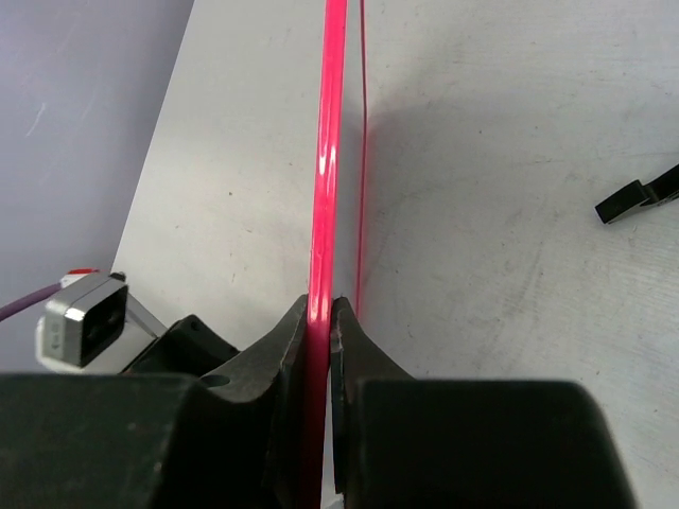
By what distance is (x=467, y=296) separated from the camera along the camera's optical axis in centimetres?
32.7

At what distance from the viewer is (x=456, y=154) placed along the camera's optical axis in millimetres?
350

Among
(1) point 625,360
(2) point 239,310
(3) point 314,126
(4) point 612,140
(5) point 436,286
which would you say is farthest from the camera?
(2) point 239,310

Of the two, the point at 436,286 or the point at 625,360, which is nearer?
the point at 625,360

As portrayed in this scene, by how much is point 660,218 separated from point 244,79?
487 millimetres

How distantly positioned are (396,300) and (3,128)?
0.60m

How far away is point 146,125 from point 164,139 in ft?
0.29

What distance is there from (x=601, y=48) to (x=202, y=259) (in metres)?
0.47

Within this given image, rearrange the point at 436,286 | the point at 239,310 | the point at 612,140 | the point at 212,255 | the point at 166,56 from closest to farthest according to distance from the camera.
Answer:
the point at 612,140, the point at 436,286, the point at 239,310, the point at 212,255, the point at 166,56

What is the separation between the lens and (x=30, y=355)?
69.2cm

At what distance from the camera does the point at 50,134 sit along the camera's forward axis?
24.20 inches

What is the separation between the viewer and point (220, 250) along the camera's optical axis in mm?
529

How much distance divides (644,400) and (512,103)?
22.8 cm

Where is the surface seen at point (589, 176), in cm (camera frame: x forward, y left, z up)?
(28.6, -17.4, 5.9)

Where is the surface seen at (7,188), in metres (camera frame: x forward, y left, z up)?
(0.598, 0.483, 0.106)

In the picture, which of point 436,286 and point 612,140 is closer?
point 612,140

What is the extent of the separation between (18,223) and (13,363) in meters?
0.24

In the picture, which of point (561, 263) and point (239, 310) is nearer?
point (561, 263)

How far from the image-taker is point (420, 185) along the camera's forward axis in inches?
14.43

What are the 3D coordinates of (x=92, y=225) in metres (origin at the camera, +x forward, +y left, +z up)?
(0.699, 0.419, 0.060)

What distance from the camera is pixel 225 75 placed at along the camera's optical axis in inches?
22.63

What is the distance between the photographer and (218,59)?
59.4 centimetres

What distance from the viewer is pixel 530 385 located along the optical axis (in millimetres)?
39
